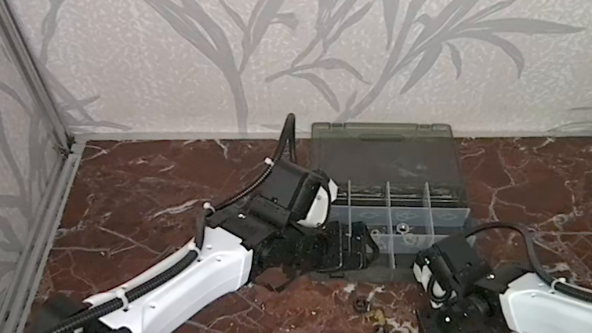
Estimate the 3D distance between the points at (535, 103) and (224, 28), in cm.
67.0
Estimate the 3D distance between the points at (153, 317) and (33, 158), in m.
0.81
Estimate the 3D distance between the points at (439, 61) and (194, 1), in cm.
48.4
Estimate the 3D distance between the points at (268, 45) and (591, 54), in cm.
63.3
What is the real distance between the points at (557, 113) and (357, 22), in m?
0.50
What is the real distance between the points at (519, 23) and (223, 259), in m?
0.78
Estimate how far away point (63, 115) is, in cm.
122.2
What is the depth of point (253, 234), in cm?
63.3
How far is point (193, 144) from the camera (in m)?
1.24
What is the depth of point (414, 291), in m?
1.01
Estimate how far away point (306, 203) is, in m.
0.71
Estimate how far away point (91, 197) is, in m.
1.14
